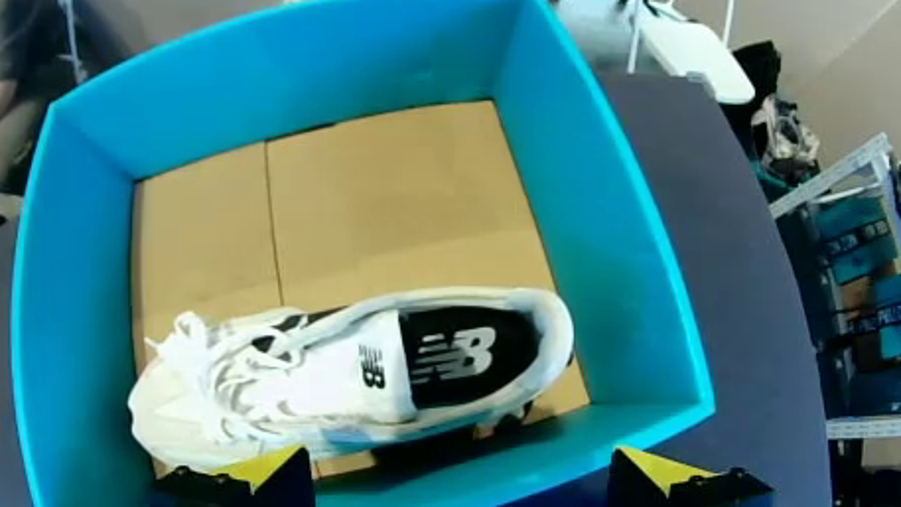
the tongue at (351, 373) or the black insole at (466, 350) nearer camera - the tongue
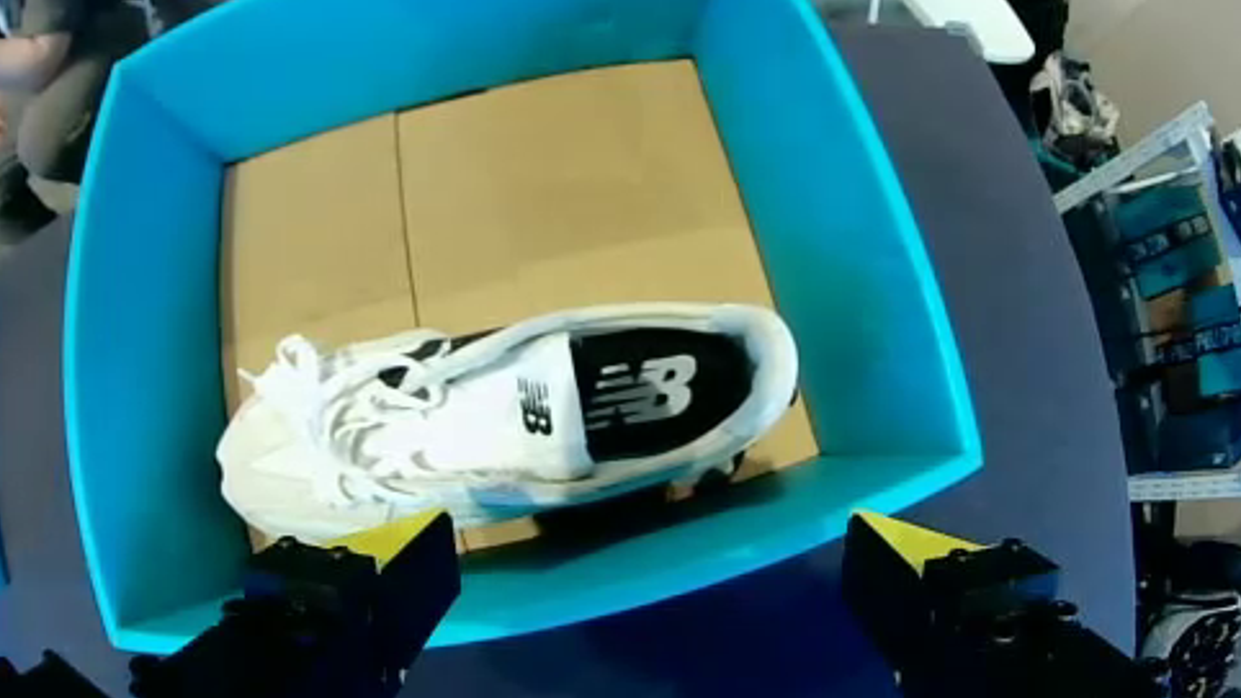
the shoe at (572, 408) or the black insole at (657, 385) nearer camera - the shoe
